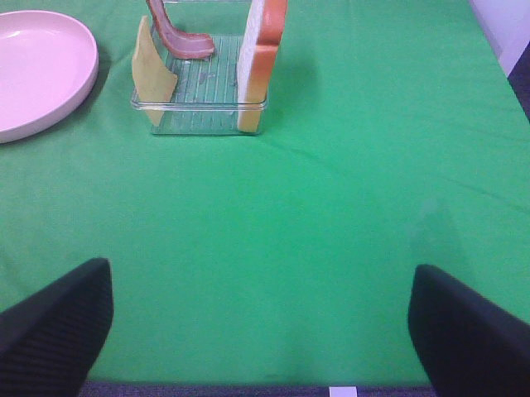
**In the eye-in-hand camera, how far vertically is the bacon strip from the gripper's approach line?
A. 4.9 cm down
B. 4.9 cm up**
B

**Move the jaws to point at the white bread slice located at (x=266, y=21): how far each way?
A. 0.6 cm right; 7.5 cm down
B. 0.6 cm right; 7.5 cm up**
B

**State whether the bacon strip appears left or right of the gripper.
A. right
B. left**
B

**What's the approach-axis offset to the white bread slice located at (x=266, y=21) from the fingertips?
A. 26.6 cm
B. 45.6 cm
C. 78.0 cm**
A

